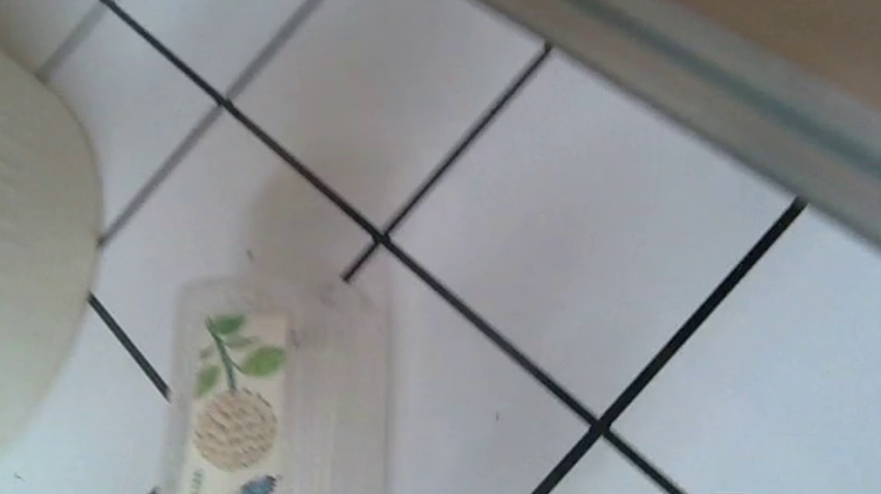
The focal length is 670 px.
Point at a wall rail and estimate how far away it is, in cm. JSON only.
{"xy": [659, 66], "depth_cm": 23.5}
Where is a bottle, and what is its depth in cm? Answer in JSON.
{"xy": [271, 471], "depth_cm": 17.5}
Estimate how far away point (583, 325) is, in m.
0.216
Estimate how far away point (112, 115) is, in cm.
30.7
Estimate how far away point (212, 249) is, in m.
0.270
